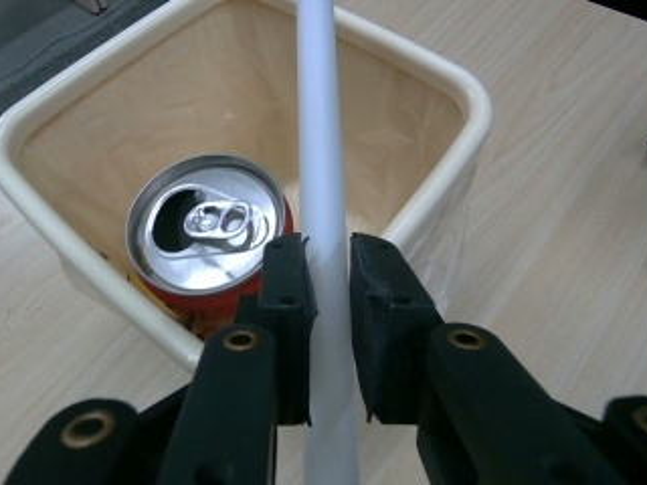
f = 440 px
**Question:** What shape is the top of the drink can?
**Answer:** Round

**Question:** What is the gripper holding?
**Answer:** A long, pale, rod-like object

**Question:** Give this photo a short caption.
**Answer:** Robot gripper over a small bin

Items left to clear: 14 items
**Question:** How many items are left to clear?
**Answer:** There are 14 items left to clear.

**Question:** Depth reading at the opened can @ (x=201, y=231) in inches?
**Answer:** 5.6 inches

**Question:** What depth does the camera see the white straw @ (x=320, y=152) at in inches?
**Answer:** 4.9 inches

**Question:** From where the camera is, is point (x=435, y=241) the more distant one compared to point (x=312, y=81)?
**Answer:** yes

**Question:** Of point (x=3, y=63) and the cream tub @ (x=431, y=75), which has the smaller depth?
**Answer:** the cream tub @ (x=431, y=75)

